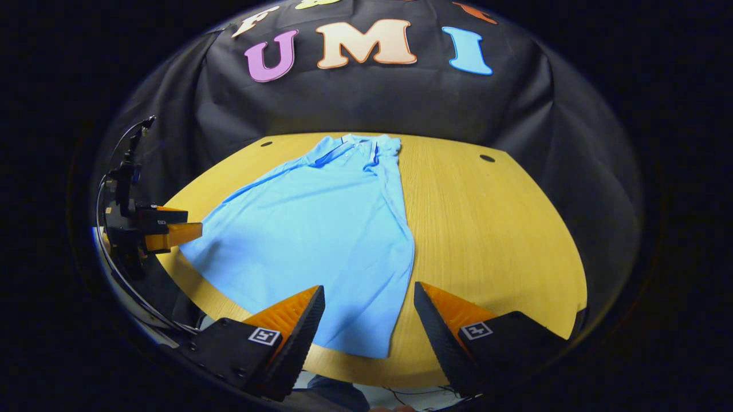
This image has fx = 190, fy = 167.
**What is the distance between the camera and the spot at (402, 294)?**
approximately 17.3 cm

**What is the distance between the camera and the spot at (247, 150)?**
approximately 57.7 cm

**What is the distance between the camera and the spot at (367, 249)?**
approximately 22.4 cm

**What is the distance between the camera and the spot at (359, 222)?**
approximately 26.1 cm

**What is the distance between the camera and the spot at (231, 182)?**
approximately 37.7 cm

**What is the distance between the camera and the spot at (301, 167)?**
approximately 40.3 cm

